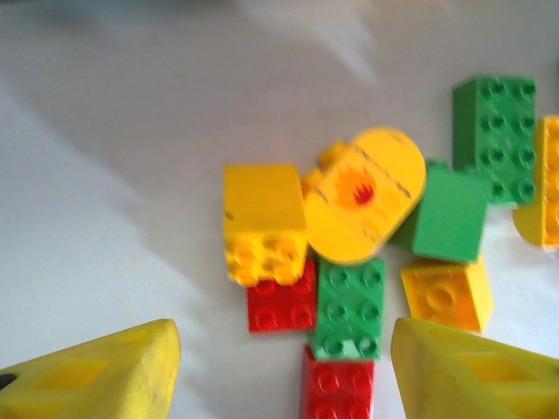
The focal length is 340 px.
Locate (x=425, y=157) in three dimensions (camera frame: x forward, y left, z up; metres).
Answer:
(0.183, -0.078, 0.027)

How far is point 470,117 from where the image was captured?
0.559 ft

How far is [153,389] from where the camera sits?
0.08 metres

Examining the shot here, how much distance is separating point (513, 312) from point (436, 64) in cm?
14.3

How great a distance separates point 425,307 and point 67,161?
19.0 cm

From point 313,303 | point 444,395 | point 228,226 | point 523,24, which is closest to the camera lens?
point 444,395

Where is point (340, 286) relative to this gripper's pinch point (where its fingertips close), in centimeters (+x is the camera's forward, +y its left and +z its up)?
(6.3, -2.6, -0.1)

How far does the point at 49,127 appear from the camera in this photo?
0.16 meters

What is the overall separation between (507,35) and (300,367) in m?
0.21

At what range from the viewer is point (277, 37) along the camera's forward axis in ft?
0.57

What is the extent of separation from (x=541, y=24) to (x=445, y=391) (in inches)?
8.52

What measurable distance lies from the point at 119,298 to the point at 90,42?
125 mm

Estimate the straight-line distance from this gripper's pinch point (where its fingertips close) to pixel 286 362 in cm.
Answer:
9.4

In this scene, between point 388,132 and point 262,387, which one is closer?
point 388,132

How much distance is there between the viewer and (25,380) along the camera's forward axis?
0.06 metres

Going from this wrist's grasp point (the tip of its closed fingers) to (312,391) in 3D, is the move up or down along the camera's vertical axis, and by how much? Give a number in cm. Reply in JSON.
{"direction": "down", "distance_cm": 5.0}

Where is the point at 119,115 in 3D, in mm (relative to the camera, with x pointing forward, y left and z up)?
(166, 78, 45)

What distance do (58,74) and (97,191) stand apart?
58 mm

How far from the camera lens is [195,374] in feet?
0.56

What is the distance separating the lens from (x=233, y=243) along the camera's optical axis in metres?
0.13

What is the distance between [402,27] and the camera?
7.09 inches

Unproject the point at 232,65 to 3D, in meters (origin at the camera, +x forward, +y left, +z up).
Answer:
(0.171, 0.024, 0.072)

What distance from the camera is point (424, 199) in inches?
5.91

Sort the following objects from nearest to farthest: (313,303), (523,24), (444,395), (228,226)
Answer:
(444,395) → (228,226) → (313,303) → (523,24)

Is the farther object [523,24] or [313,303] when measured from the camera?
[523,24]

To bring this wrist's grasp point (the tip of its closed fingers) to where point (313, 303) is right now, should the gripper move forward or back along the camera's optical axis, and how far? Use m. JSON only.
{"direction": "forward", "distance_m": 0.064}
